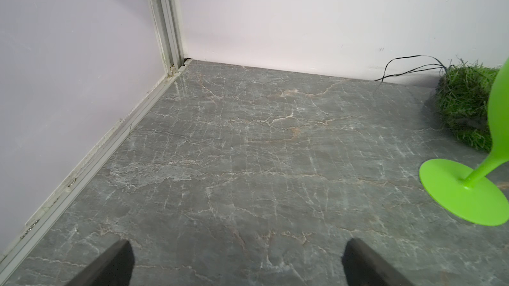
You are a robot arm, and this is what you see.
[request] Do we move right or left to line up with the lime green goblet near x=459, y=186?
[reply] right
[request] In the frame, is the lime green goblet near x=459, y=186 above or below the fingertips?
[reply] above
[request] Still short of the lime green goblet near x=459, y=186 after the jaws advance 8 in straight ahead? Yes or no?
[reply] no
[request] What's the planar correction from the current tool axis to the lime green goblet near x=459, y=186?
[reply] 9.4 in right / 2.5 in down
